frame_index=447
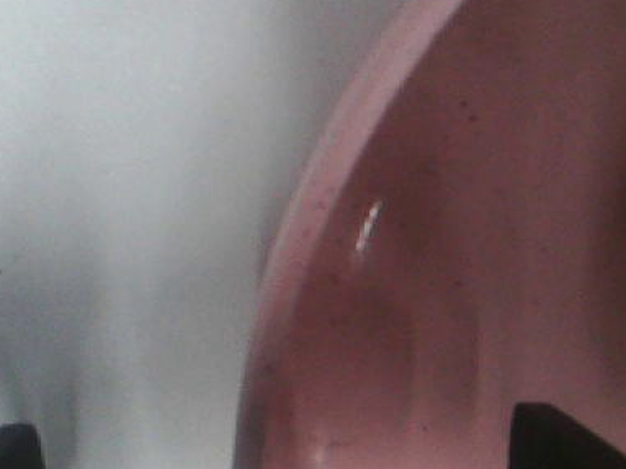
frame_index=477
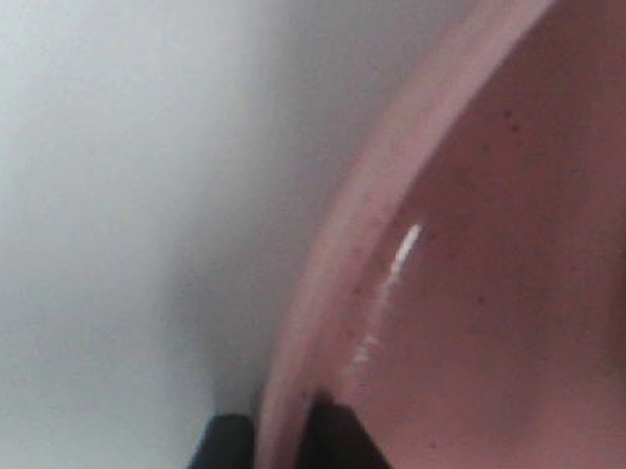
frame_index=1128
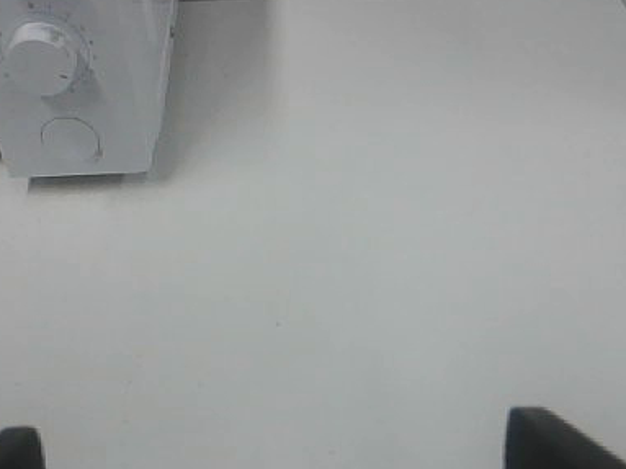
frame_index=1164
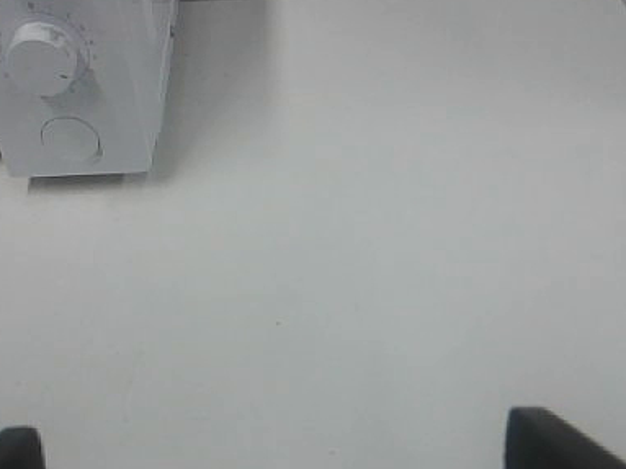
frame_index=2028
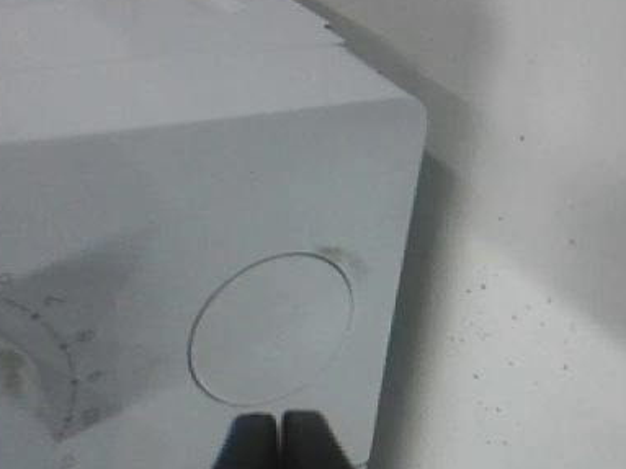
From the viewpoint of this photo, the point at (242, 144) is 0.136 meters away.
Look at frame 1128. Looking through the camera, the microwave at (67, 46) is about 0.439 meters away.
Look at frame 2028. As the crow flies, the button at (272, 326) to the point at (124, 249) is 0.036 meters.
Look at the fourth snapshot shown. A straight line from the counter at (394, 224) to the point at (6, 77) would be 0.246 meters long.
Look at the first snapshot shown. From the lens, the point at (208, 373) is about 0.131 meters away.
